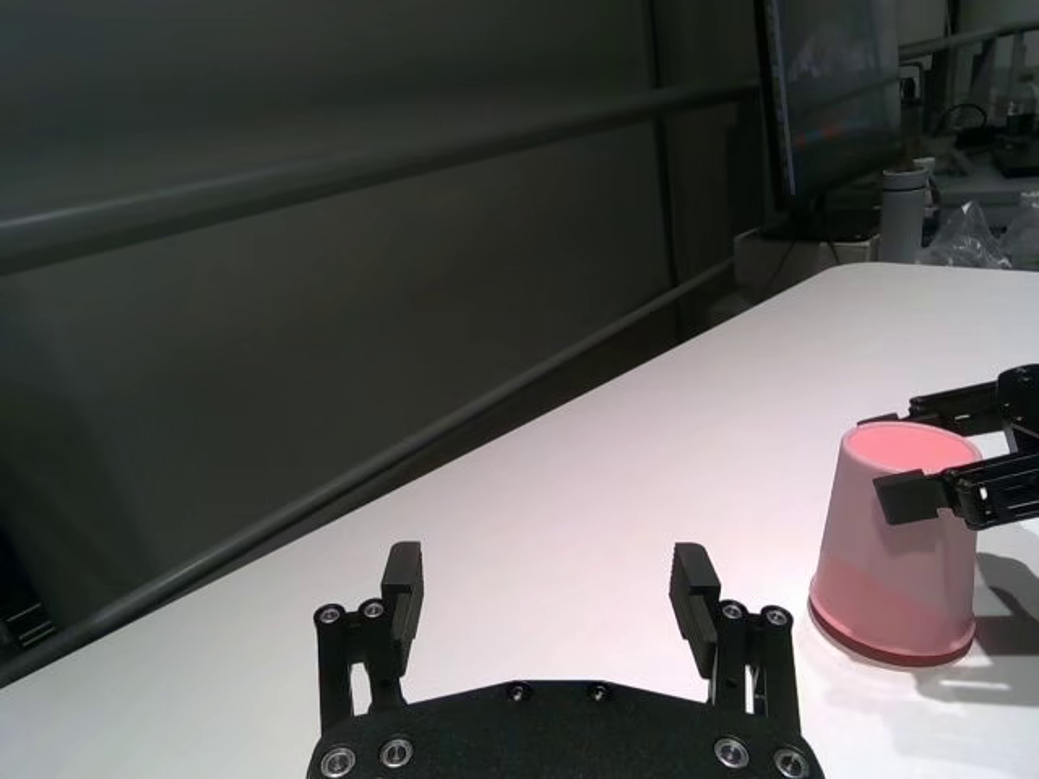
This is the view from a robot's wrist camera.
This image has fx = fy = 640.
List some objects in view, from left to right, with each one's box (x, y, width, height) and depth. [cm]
- black monitor: [757, 0, 146, 211]; 110.4 cm
- clear plastic bag: [916, 201, 95, 68]; 102.8 cm
- clear plastic bag: [1002, 193, 37, 78]; 96.6 cm

